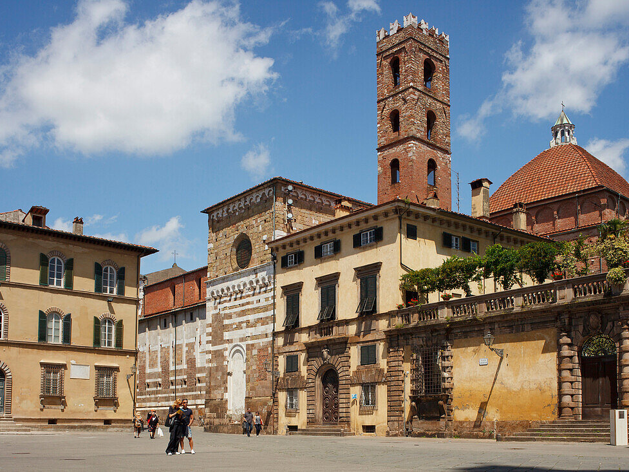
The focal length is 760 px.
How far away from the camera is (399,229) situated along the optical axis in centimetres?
3529

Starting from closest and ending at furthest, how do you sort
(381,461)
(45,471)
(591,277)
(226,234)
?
1. (45,471)
2. (381,461)
3. (591,277)
4. (226,234)

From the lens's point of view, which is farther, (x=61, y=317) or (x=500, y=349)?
(x=61, y=317)

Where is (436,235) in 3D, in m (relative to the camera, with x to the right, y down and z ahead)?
(5.98, -0.03, 37.04)

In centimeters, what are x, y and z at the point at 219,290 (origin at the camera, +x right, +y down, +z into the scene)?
(-597, 341, 4771)

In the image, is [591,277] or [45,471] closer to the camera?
[45,471]

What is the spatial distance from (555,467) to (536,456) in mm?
3604

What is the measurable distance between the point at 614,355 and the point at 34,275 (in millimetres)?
29339

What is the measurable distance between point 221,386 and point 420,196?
17339 millimetres

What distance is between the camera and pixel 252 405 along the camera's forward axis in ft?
142

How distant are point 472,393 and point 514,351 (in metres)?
2.80

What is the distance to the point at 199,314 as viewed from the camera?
53.1 metres

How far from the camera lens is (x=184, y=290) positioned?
60.8 meters

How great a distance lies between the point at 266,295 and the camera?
43.5m

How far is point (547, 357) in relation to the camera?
27.8 meters

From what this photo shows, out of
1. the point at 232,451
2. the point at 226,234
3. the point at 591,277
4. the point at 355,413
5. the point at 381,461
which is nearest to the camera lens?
the point at 381,461

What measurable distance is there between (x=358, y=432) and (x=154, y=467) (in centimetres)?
2141

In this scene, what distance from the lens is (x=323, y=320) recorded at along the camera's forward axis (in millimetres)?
38938

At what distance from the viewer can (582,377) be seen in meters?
27.0

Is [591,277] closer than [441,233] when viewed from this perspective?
Yes

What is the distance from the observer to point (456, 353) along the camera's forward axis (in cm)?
3162

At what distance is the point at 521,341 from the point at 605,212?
80.1ft

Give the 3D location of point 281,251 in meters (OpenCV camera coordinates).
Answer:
(-1.90, 0.88, 42.90)
